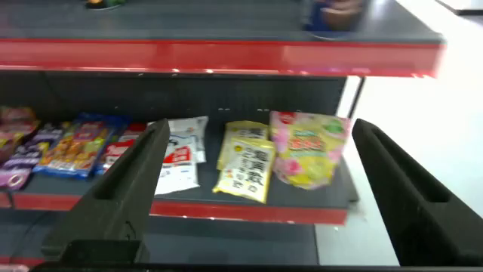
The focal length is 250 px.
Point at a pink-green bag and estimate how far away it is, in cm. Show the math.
Location: (309, 147)
Edges: (275, 148), (341, 154)
Apparent span = sqrt((341 - 275)**2 + (154 - 148)**2) = 66 px
Physical span ~ 15.5 cm
Distance = focal length * physical span / apparent span = 250 * 15.5 / 66 = 58.7 cm
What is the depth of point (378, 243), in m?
1.101
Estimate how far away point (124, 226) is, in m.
0.080
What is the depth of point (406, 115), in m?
1.658
